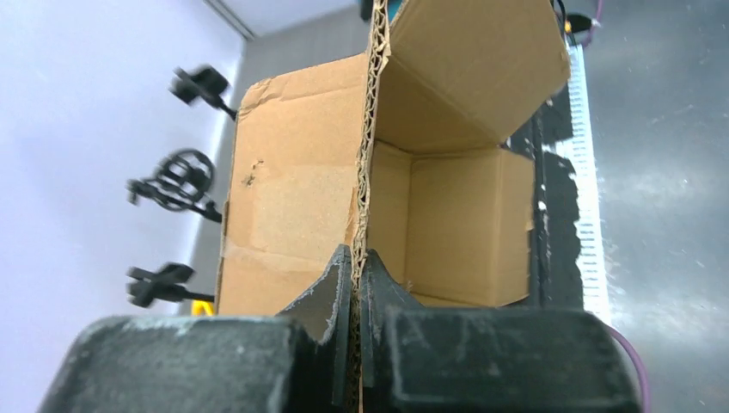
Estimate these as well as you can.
What's the distance from my viewpoint to the point at 69,65?

71.0 centimetres

Guess how far the point at 666,200 is from the lens.

49.3 centimetres

What's the straight distance from the point at 69,65 over to the point at 72,209?

27.8 centimetres

What is the depth value of the point at 221,114?

101.6 centimetres

Report the point-to-point distance between the point at 126,159 and the point at 216,31.

45.8 centimetres

Find the depth of the point at 216,31.

102.2 centimetres

Work out how far the point at 72,209 is from the camera's viewpoint.

70.2 centimetres

Depth-wise, the point at 126,159 or the point at 214,129: which comes first?

the point at 126,159

